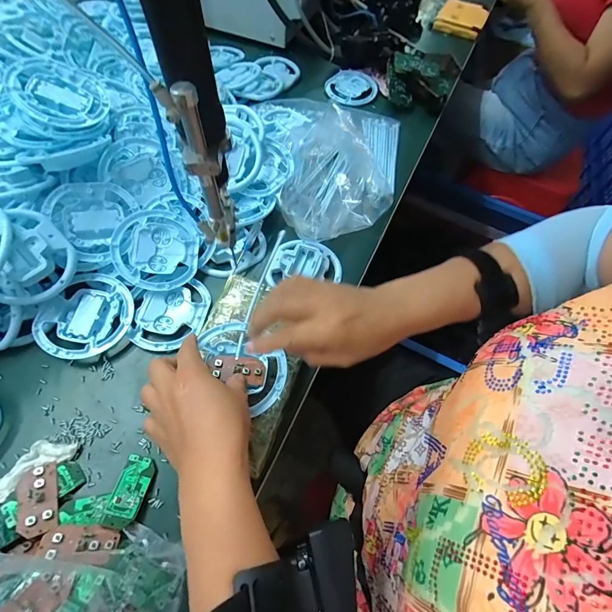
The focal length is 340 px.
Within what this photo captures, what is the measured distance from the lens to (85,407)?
366 millimetres

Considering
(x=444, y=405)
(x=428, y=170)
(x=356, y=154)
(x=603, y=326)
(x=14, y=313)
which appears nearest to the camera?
(x=603, y=326)

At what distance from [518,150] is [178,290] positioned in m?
1.032

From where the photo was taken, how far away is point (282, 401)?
1.185 feet

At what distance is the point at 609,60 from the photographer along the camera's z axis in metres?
0.713

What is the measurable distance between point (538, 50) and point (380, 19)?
414mm

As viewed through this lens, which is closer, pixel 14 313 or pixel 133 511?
pixel 133 511

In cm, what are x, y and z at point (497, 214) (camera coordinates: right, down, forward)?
(62.8, -30.0, 111.3)

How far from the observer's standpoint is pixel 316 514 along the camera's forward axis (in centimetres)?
105.0

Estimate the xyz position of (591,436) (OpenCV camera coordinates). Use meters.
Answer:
(0.135, 0.062, 0.161)

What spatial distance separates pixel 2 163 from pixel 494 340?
0.560 m

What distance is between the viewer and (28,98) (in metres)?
0.407

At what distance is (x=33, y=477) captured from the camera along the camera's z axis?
318mm

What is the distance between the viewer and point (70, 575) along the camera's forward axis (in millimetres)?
274

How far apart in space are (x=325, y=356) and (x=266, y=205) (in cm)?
27.9

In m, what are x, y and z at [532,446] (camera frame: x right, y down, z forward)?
(0.115, 0.072, 0.173)

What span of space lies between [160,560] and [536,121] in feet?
3.988

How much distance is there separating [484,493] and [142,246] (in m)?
0.423

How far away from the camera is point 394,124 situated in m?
0.647

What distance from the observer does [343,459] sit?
1.325 ft

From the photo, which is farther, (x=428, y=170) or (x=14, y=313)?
(x=428, y=170)

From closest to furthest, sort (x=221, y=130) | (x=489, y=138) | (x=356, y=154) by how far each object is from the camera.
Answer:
(x=221, y=130) → (x=356, y=154) → (x=489, y=138)

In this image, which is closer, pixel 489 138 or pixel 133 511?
pixel 133 511
